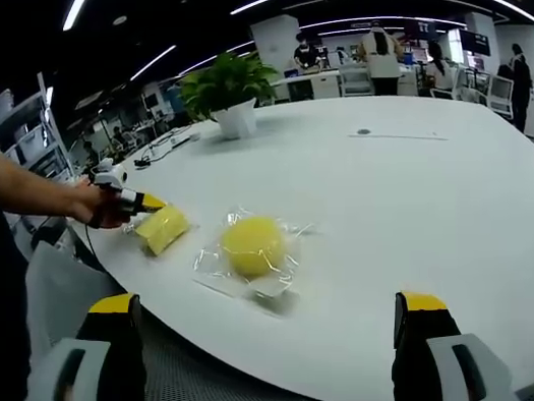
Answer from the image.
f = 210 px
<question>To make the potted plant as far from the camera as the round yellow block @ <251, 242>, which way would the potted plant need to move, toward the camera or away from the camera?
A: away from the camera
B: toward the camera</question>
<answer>B</answer>
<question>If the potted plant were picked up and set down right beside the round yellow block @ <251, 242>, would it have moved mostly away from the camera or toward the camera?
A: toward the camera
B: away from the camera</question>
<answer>A</answer>
